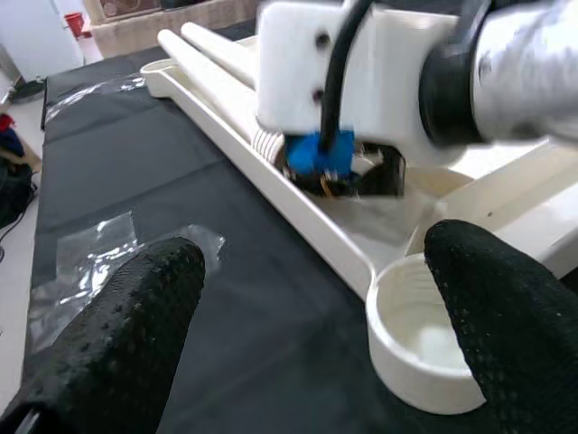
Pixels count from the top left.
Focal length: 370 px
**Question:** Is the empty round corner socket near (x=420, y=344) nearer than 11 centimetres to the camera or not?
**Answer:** no

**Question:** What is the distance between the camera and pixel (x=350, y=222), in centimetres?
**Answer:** 25.6 centimetres

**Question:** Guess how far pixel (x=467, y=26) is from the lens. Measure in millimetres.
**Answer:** 134 millimetres

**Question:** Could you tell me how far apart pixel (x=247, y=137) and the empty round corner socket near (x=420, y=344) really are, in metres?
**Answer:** 0.206 metres

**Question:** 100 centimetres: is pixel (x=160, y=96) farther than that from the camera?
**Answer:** no

